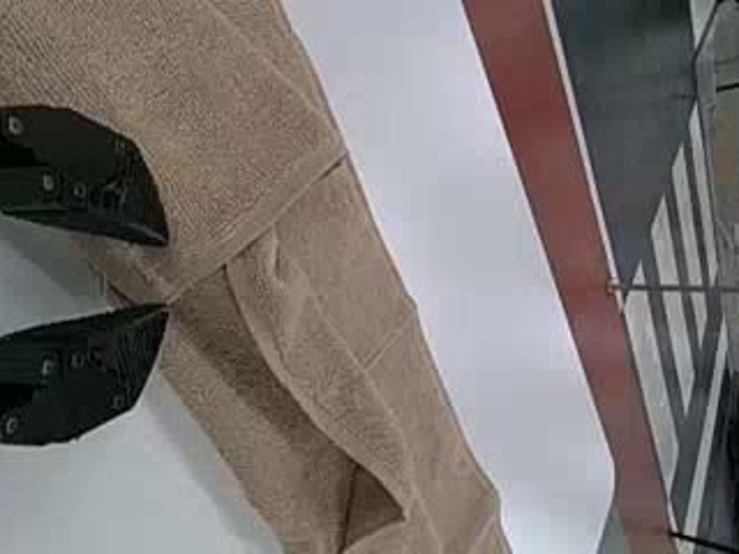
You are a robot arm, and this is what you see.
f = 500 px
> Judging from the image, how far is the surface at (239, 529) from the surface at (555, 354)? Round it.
Approx. 40 centimeters
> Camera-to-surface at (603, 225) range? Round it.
Approx. 327 centimeters
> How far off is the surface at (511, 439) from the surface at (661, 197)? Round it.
Approx. 467 centimeters
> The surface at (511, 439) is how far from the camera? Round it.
Approx. 49 centimeters
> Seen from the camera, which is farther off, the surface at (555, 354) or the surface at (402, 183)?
The surface at (555, 354)
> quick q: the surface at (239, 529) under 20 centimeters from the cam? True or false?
False
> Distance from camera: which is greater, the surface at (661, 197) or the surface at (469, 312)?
The surface at (661, 197)
